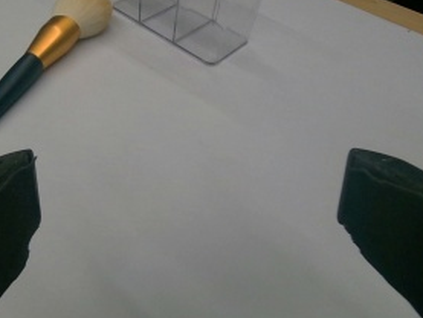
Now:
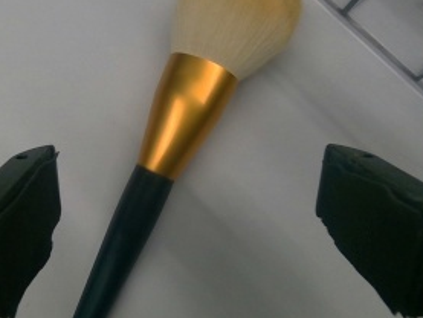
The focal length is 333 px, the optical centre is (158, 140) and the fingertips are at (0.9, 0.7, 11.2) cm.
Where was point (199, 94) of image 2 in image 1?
[65, 26]
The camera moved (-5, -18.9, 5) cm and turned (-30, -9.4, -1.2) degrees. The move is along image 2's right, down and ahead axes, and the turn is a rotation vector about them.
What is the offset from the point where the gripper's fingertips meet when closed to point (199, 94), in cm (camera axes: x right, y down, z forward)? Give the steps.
Same point in image 1: (65, 26)
Lens distortion: small
Without the rotation = (65, 26) rotated by (30, 9.4, 1.2) degrees = (102, -232)
Disparity in y = -232 − 94 = -326 px
Pixels from centre = -232 − 140 = -372 px
Depth = (focal length × move down − pixels from centre × move ahead) ÷ disparity = (333 × (-18.9) − (-372) × 5) ÷ (-326) = (-6293.7 − (-1860)) ÷ (-326) = -4433.7 ÷ (-326) = 13.6 cm
Right of the camera = (x − centre x) × depth ÷ focal length = (199 − 158) × 13.6 ÷ 333 = 1.7 cm
Down from the camera = (y − centre y) × depth ÷ focal length = (94 − 140) × 13.6 ÷ 333 = -1.9 cm
Offset = (right, down, depth) − fingertips = (1.7, -1.9, 13.6) − (0.9, 0.7, 11.2) = (0.8, -2.6, 2.4) cm
Would the fingertips close on that exact spot? no
